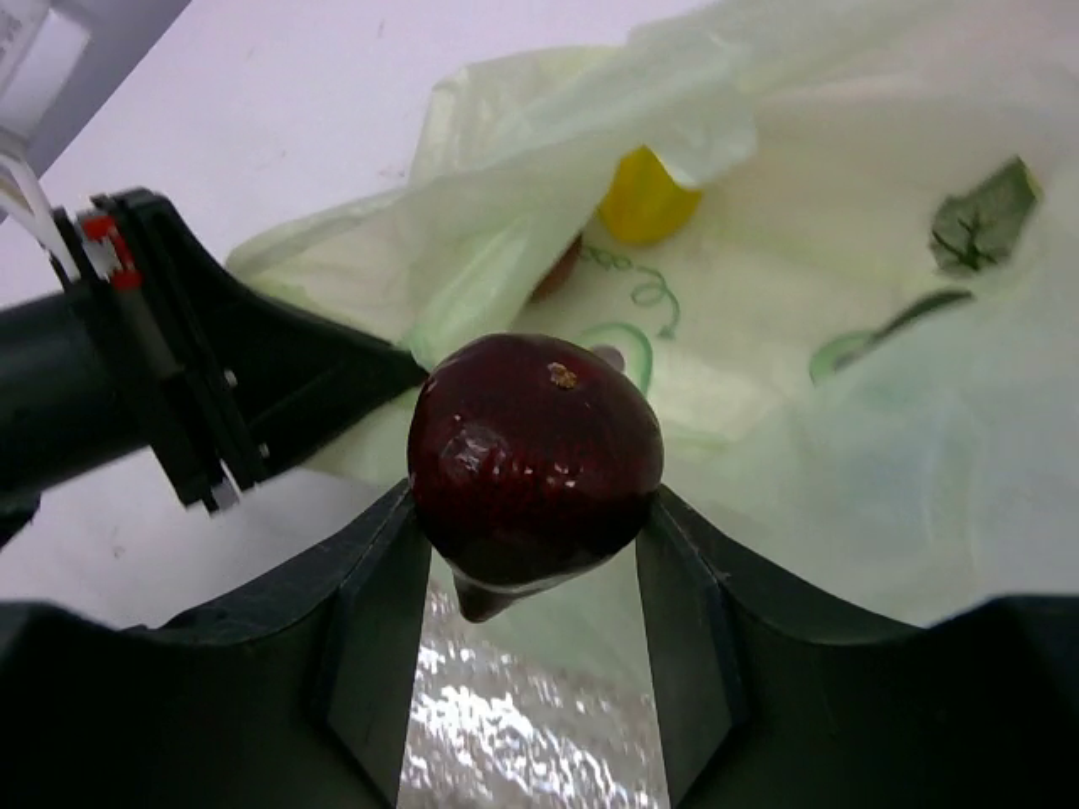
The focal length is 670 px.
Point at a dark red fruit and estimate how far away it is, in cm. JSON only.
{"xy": [533, 442], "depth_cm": 12.0}
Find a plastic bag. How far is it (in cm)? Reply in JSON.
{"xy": [826, 226], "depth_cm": 32.4}
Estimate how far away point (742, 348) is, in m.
0.314
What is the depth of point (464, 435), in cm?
12.3
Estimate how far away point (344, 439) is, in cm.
26.3
